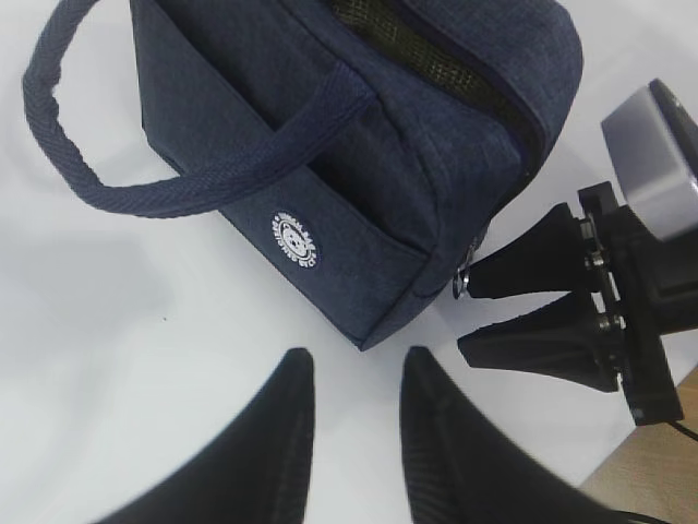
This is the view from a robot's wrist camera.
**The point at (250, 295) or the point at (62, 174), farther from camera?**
the point at (250, 295)

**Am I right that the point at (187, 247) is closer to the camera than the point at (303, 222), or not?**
no

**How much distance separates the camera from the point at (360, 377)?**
33.7 centimetres

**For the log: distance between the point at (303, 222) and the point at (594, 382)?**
15.5 centimetres

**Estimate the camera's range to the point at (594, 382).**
24.1 centimetres

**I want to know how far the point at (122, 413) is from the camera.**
31.0 centimetres

